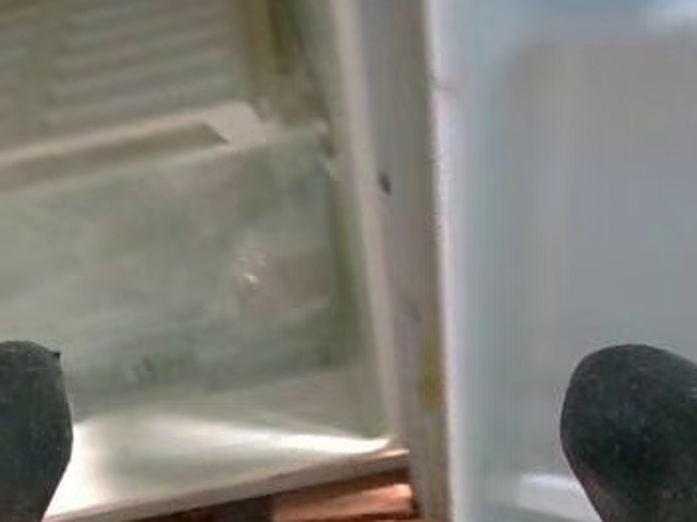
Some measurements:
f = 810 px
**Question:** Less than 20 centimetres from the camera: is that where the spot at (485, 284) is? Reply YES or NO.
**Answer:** NO

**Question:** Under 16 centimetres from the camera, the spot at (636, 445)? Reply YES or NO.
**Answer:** YES

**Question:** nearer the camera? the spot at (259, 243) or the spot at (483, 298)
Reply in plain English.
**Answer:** The spot at (483, 298) is nearer the lens.

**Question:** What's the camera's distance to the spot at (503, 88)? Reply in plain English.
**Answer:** Estimated at 25.0 centimetres.

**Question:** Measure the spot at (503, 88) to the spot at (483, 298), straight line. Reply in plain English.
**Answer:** About 8.5 centimetres apart.

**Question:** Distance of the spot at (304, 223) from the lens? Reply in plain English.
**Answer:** Its depth is about 53.9 centimetres.

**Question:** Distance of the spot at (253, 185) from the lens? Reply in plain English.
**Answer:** Estimated at 50.9 centimetres.

